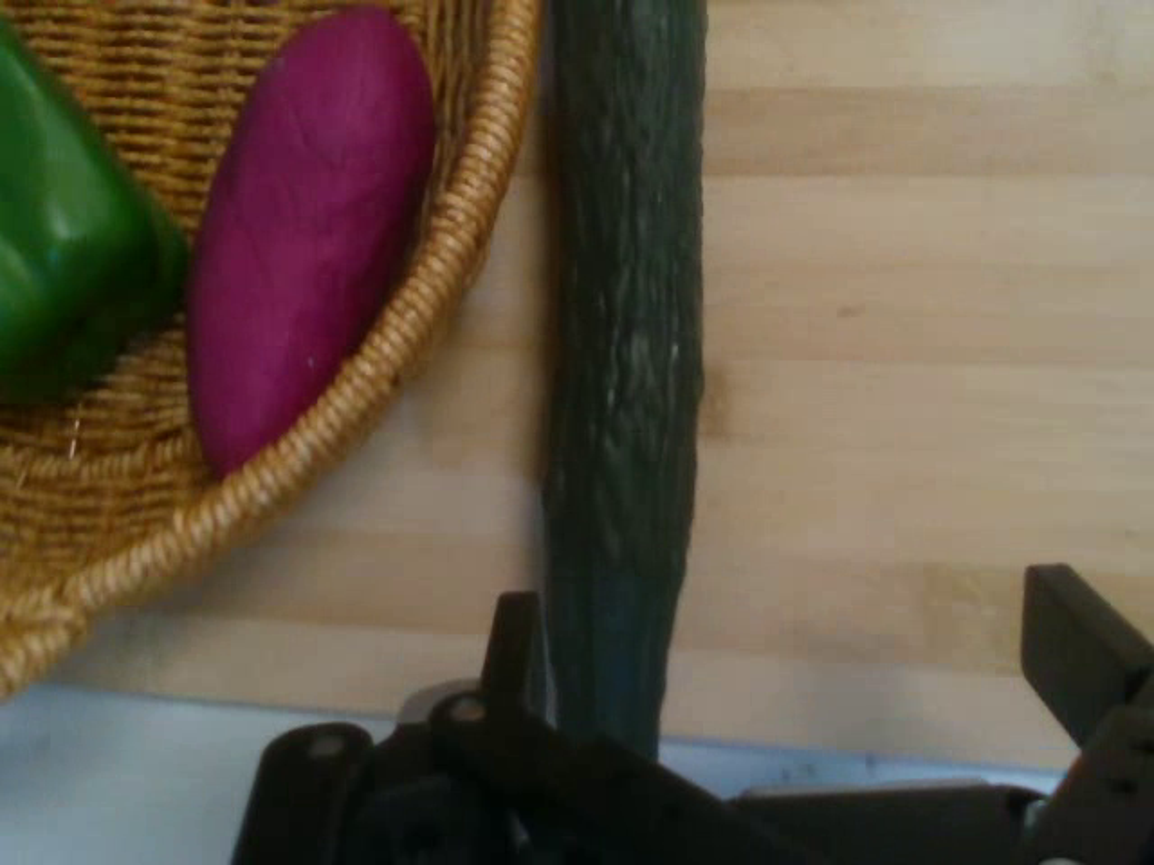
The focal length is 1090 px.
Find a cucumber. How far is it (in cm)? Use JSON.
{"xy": [626, 54], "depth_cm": 25.6}
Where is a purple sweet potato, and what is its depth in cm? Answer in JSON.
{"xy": [321, 175], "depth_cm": 24.5}
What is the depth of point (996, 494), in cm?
25.9
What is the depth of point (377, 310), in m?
0.26
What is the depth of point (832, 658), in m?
0.26
